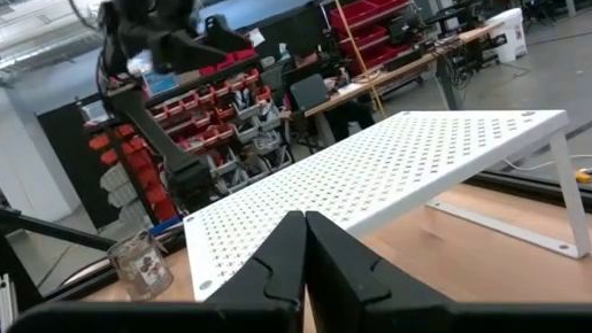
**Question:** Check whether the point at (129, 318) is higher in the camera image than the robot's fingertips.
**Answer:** No.

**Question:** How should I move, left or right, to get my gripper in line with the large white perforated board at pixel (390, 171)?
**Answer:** Right, that's it.

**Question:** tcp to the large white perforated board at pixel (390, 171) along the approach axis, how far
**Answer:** Estimated 20.3 cm.

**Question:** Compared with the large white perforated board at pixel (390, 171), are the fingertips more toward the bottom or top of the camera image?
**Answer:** The fingertips are closer to the bottom edge than the large white perforated board at pixel (390, 171).

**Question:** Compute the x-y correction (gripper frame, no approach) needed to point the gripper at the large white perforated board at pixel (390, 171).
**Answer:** You'd move 9.8 cm to the right and 6.6 cm down.

